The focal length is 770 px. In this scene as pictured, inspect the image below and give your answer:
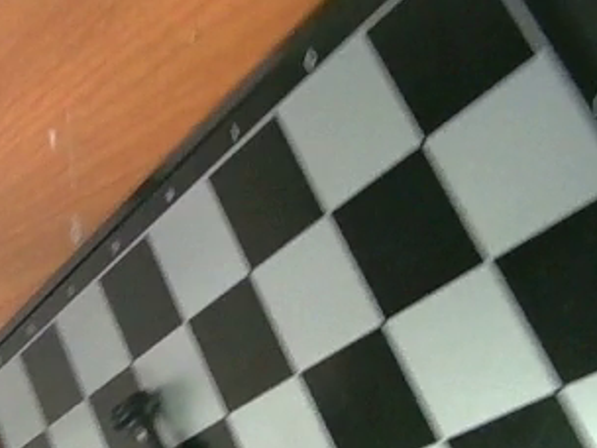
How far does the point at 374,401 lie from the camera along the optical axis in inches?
7.61

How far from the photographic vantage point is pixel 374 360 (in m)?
0.193

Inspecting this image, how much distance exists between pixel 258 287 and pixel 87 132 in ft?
0.363

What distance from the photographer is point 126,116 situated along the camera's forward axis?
0.272 m

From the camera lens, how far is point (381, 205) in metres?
0.191

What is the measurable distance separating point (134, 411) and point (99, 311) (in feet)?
0.147

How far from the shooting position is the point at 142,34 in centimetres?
26.5

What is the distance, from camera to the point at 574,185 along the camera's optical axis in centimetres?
16.3

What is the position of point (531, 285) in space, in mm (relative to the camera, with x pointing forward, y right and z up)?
(168, 50, -14)

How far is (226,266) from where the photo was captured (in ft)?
0.731

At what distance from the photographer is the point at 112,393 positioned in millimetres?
258

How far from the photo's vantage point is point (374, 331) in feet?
0.632

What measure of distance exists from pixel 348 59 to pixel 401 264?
2.04 inches

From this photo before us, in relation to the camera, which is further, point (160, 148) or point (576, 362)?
point (160, 148)

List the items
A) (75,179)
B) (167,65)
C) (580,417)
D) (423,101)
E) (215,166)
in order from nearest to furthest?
(580,417) < (423,101) < (215,166) < (167,65) < (75,179)

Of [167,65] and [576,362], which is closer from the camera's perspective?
[576,362]

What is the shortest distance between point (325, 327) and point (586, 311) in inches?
2.62

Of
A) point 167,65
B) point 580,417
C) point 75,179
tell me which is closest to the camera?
point 580,417

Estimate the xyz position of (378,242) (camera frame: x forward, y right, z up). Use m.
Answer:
(0.191, 0.019, -0.005)

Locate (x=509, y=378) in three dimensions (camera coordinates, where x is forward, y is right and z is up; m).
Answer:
(0.172, 0.047, -0.034)

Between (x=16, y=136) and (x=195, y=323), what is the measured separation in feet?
0.447

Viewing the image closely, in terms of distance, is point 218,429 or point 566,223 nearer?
point 566,223

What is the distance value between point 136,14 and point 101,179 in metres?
0.060
